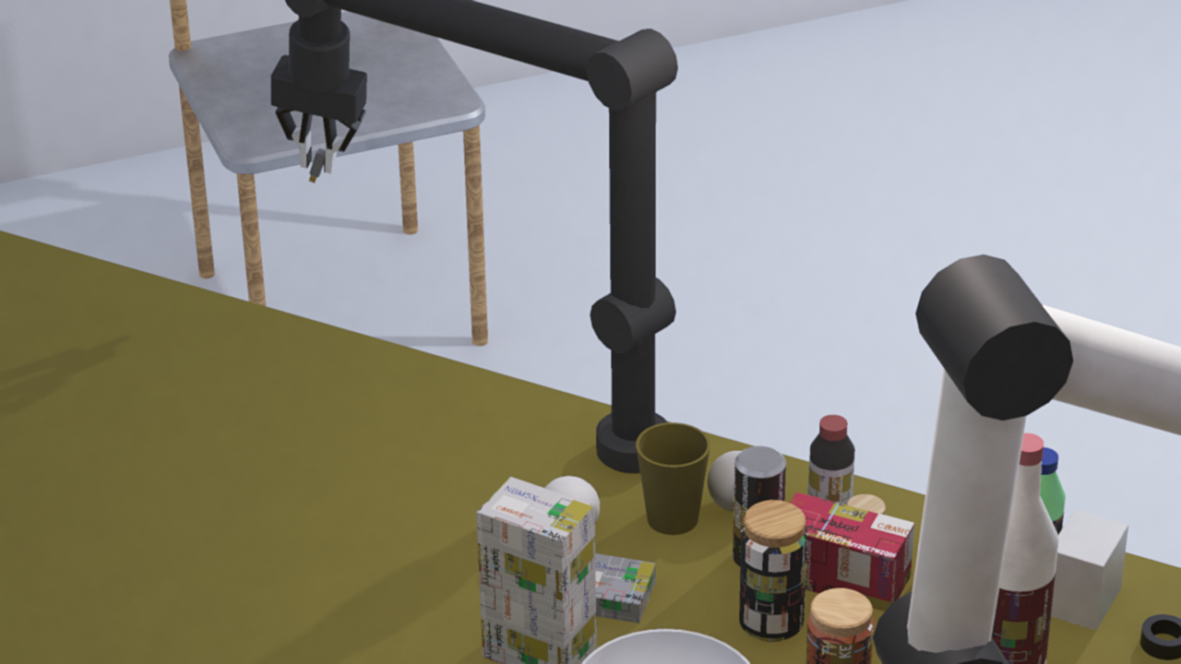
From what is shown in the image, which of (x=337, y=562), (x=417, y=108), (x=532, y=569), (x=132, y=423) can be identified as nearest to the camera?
(x=532, y=569)

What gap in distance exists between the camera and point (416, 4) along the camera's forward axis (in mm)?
3077

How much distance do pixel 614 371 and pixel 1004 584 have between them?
1.811 ft

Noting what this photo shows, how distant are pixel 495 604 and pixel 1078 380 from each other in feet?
2.31

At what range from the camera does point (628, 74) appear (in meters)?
2.86

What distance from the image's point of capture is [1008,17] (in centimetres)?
581.0

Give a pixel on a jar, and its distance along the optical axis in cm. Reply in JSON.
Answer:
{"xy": [772, 571], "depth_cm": 285.8}

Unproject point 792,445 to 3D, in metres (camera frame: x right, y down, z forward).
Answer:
(0.327, 0.185, 4.631)

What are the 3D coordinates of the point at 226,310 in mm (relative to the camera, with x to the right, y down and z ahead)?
(-437, -26, 3426)

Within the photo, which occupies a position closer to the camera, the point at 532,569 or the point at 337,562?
the point at 532,569

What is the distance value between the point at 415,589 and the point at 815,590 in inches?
16.46

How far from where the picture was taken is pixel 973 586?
2.52m

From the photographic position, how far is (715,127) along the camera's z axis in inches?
215.13

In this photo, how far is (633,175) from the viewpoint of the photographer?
2.95 meters

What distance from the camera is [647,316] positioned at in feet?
10.00

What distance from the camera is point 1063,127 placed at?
5449 millimetres

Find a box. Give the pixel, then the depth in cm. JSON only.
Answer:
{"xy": [855, 550], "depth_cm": 292.6}

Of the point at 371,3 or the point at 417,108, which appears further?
the point at 417,108

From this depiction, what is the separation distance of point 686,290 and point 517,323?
1.022 ft
